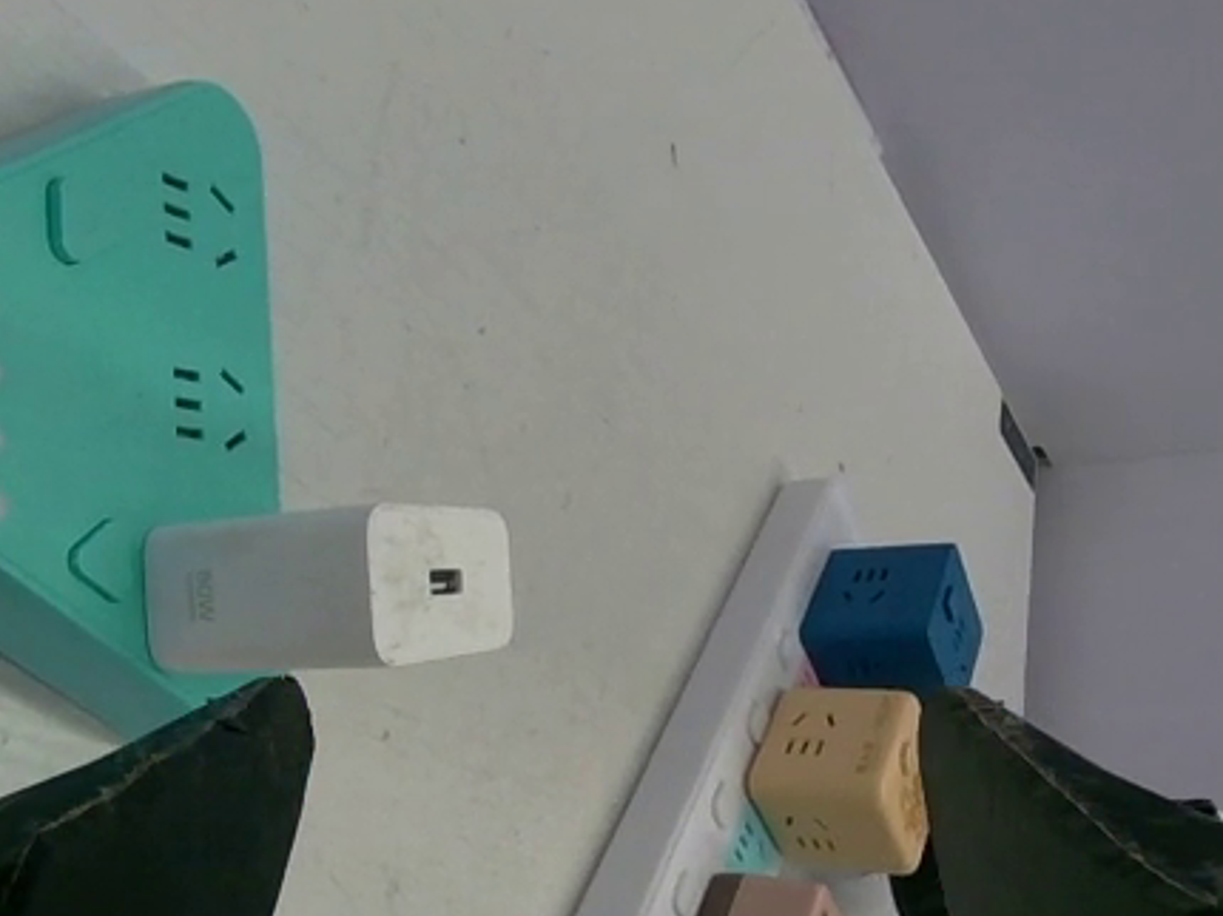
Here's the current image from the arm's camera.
(1) If the white charger plug slid into the tan cube @ (831,778), which way would the tan cube @ (831,778) get knocked from the camera's view, left or right?
Solution: right
(2) Would light from a torch held at the tan cube @ (831,778) have to travel left or right across the picture to reach the white charger plug?
Solution: left
(3) Adding atmospheric haze in post, where far objects fade toward gray, which of the white charger plug or the tan cube @ (831,778) would fade more toward gray?
Solution: the tan cube
(4) With fake shallow focus locked on the nearest part of the scene, which of the tan cube @ (831,778) or the white charger plug would look softer?
Solution: the tan cube
